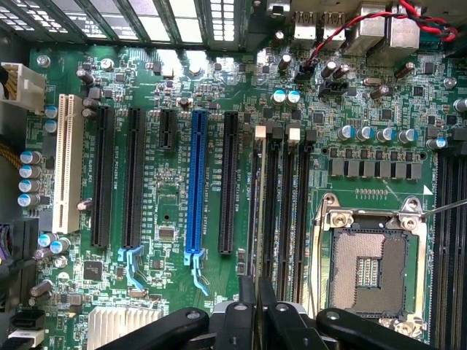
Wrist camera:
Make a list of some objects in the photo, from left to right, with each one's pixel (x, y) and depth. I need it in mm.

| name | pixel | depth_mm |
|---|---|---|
| white power connector | [28, 87] | 169 |
| white expansion slot | [71, 122] | 175 |
| black expansion slot | [105, 120] | 182 |
| silver heatsink | [106, 324] | 183 |
| black expansion slot | [136, 136] | 183 |
| black expansion slot | [168, 122] | 182 |
| blue expansion slot | [194, 252] | 181 |
| black expansion slot | [230, 154] | 186 |
| green motherboard | [242, 158] | 191 |
| black expansion slot | [252, 216] | 190 |
| black expansion slot | [273, 145] | 179 |
| black expansion slot | [290, 150] | 181 |
| black expansion slot | [305, 149] | 181 |
| black expansion slot | [449, 322] | 190 |

